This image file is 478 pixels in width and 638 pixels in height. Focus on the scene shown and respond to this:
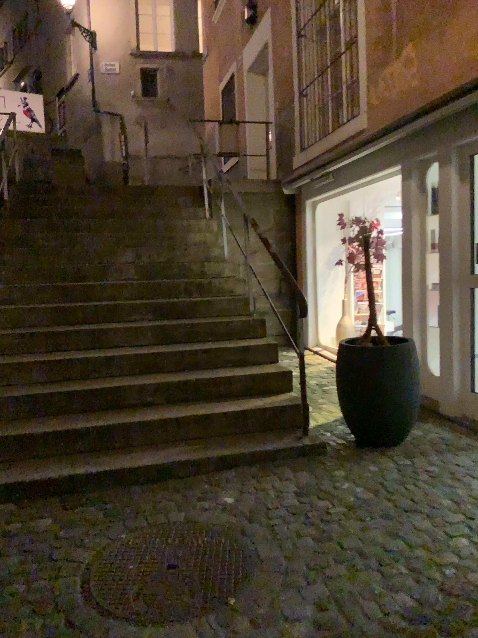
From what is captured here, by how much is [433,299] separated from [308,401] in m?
1.33

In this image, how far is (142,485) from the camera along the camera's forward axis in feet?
9.75

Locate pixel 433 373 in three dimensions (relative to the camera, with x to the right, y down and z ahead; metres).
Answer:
(1.59, 0.50, 4.29)

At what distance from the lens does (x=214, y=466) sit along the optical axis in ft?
10.5

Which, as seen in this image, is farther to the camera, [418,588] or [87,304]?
[87,304]

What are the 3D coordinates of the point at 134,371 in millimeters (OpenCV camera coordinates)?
(-754, 432, 3842)

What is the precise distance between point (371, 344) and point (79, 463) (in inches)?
76.3

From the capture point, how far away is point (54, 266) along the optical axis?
490cm

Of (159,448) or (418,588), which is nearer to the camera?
(418,588)

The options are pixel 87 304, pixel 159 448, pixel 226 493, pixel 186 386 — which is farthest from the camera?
pixel 87 304

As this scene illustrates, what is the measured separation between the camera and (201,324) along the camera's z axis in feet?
14.6

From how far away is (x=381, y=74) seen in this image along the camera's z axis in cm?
450

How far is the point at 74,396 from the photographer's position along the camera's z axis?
140 inches

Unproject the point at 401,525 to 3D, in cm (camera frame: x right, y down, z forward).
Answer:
(75, 98, 243)

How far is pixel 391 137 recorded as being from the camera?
428 cm

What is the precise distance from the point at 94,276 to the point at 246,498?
278cm

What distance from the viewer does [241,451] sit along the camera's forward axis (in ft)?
10.7

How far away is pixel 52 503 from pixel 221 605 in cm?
122

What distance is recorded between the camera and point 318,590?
79.6 inches

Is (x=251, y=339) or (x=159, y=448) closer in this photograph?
(x=159, y=448)

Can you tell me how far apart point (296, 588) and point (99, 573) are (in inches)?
32.0

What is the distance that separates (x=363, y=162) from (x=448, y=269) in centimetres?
140

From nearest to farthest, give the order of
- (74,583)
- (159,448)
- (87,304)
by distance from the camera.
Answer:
(74,583)
(159,448)
(87,304)
